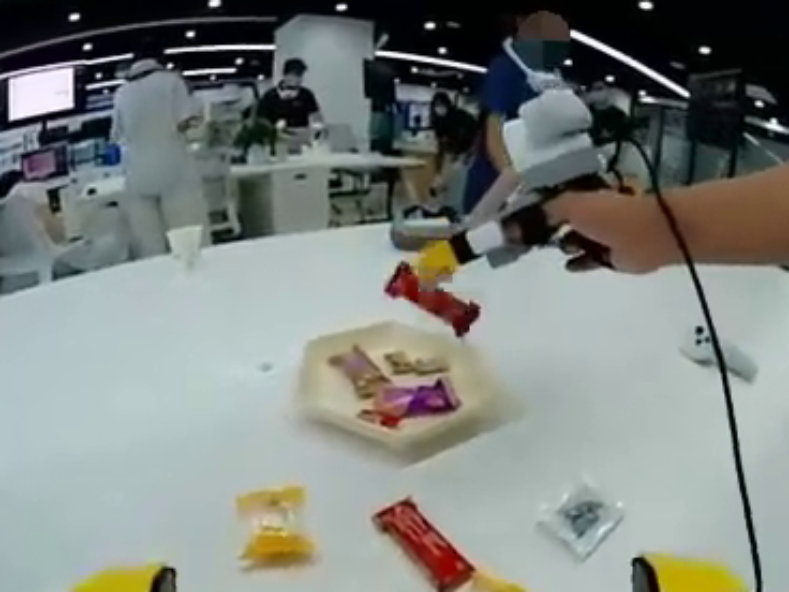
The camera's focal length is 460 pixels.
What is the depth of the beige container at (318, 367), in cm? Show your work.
Real size ≈ 21.8 cm
Edges: (307, 344), (487, 425)
Size in the image = √((487 − 307)² + (425 − 344)²) = 197 px
Distance from the camera = focal length × real size / size in the image = 460 × 21.8 / 197 = 50.9 cm
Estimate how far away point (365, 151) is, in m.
4.352
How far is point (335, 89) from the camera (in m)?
4.993
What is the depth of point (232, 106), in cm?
507.0
